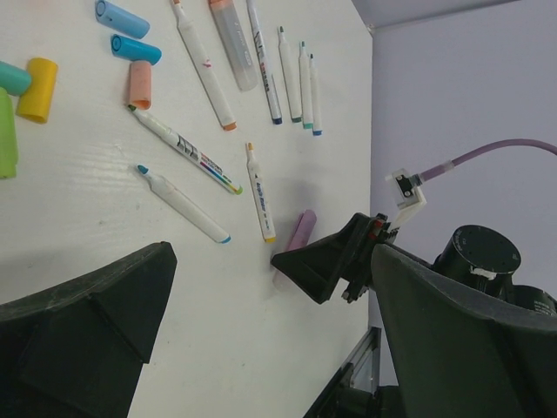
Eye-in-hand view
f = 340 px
> The gripper must shift which way to line up with the blue cap at <126, 48>, left or right?
left
> Is the green-capped marker at <9, 143> leftwards compared to the claw? (Y/N)
Y
> The green-capped marker at <9, 143>: how far in front of the fingers, along the direction the hand points? Roughly is fine. Write numbers in words.
four centimetres
> How far in front of the end effector tip, along its axis, is the blue cap at <126, 48>? Roughly is fine. Write numbers in words.
thirteen centimetres
